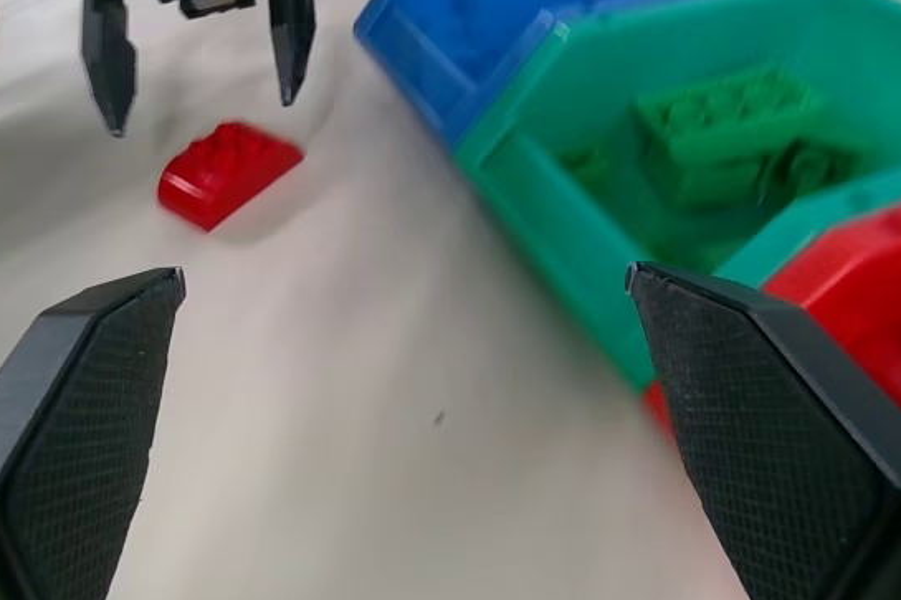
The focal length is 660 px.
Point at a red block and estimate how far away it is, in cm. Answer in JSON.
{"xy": [227, 167], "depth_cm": 27.3}
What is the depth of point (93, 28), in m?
0.266
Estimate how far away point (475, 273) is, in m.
0.249
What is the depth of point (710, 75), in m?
0.267
